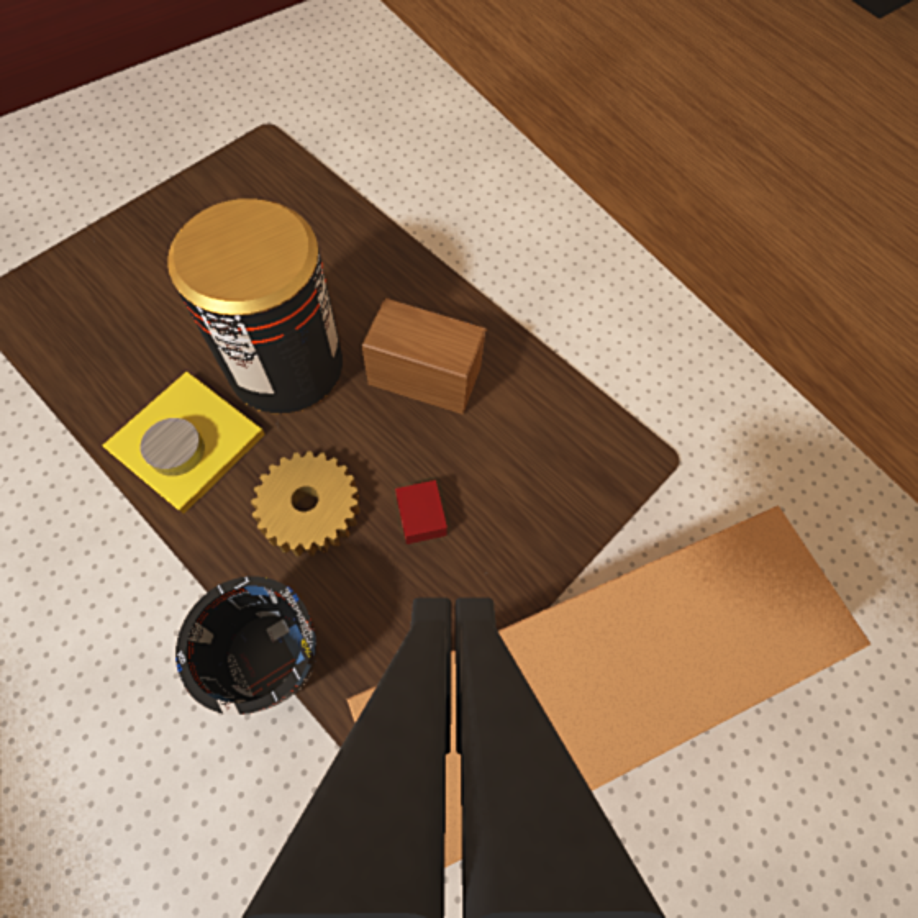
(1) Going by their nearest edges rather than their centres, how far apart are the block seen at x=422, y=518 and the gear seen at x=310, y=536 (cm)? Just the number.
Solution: 2
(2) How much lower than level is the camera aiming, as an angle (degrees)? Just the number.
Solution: 66
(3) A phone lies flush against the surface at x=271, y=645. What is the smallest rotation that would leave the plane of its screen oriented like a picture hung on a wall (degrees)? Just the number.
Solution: 90
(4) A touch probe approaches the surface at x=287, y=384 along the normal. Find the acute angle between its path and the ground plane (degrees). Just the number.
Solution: 0
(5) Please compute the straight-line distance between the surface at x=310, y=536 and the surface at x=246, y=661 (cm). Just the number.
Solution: 7
